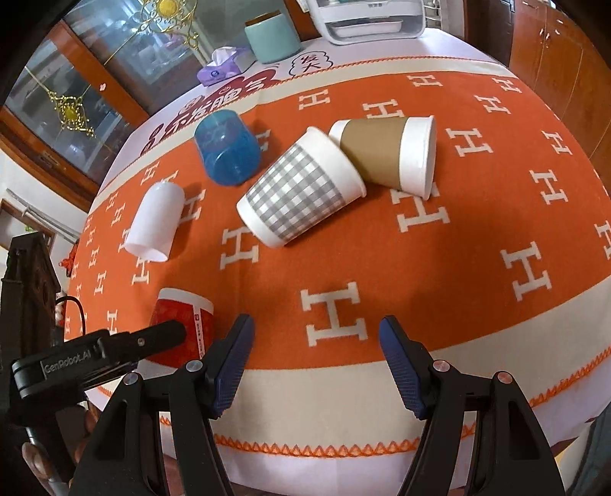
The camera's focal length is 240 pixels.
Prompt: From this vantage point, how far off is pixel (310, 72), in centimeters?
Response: About 33.5 centimeters.

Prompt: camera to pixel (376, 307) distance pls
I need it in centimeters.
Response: Approximately 17.5 centimeters.

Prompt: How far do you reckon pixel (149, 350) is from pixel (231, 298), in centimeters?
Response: 9.9 centimeters

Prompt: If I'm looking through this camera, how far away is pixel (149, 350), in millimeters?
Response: Close to 124 millimeters.

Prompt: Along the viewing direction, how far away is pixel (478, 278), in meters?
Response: Approximately 0.157 meters.

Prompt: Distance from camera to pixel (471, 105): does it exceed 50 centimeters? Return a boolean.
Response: False

